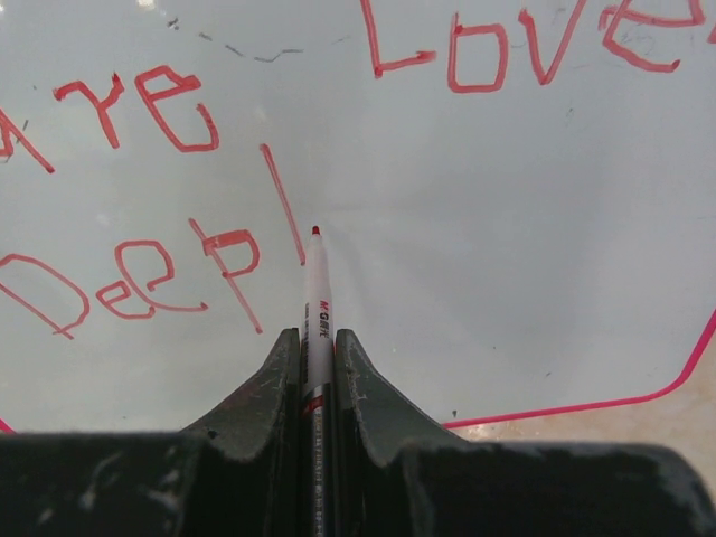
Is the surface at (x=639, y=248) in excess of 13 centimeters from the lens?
Yep
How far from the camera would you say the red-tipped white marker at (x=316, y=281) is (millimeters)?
~162 millimeters
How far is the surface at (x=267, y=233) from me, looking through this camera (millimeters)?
~205 millimeters
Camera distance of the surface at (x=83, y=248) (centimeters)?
~20.2 centimeters
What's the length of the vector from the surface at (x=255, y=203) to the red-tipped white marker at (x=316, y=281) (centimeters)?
~5.2 centimeters
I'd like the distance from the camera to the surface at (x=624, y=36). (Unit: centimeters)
~16.6 centimeters
